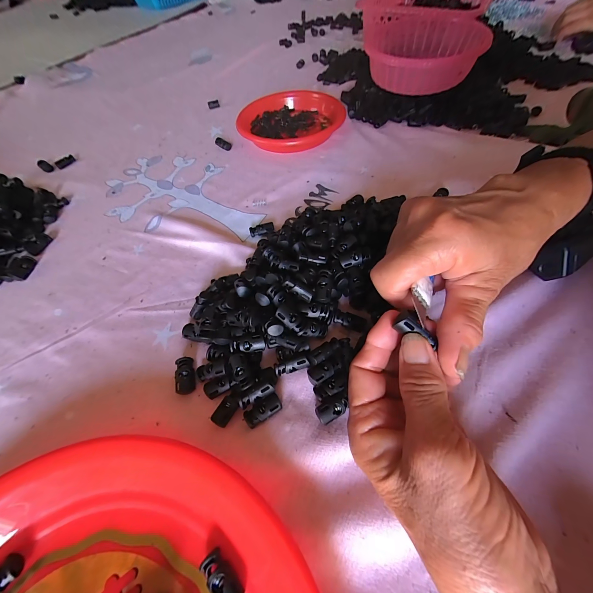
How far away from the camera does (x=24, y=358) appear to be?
22.8 cm

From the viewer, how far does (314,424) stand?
18.5 cm

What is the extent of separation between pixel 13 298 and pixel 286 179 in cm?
32.7

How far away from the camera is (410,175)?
0.32 m

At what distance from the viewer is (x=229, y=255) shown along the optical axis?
10.72 inches

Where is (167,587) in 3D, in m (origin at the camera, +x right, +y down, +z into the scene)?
(-0.072, 0.161, 0.143)

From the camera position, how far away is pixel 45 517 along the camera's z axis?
0.521ft

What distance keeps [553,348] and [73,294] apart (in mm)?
433

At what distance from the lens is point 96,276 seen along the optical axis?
0.27 meters

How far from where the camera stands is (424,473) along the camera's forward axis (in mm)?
114

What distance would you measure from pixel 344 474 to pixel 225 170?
378 millimetres

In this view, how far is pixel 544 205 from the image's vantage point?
0.543ft

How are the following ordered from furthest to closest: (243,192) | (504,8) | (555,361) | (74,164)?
(504,8)
(74,164)
(243,192)
(555,361)

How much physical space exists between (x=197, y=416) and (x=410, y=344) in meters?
0.16

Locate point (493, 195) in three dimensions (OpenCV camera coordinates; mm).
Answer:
(132, -68, 172)

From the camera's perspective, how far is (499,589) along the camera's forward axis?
0.09 meters

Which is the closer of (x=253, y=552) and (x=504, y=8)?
(x=253, y=552)

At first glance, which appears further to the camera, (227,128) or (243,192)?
(227,128)

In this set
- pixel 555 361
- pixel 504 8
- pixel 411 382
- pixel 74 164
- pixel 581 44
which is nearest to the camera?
pixel 411 382

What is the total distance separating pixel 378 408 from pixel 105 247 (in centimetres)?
32.8

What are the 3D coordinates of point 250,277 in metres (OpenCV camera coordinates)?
(-0.041, -0.017, 0.229)

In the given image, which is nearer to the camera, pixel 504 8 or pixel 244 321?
pixel 244 321

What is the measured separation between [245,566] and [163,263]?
25.9cm
